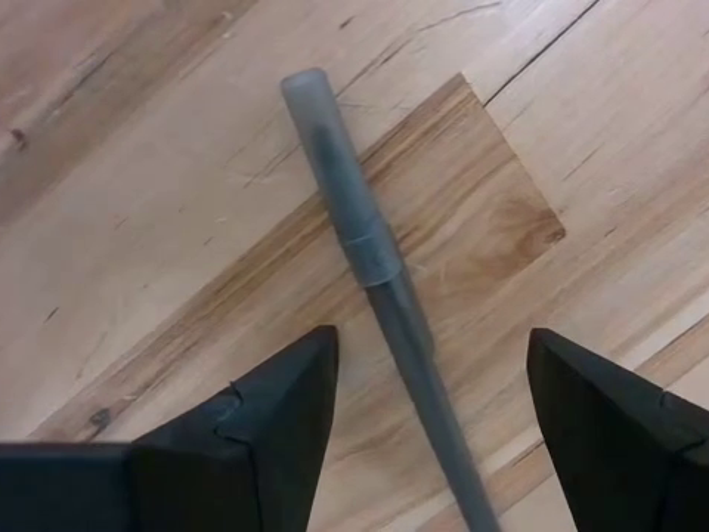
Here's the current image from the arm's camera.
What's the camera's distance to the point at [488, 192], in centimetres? Approx. 9.6 centimetres
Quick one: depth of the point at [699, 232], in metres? Approx. 0.104 metres
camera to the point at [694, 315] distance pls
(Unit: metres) Approx. 0.112 metres
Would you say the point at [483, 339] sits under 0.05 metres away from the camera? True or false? False
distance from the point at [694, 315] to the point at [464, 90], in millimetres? Approx. 82 millimetres
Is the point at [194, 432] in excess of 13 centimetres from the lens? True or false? False
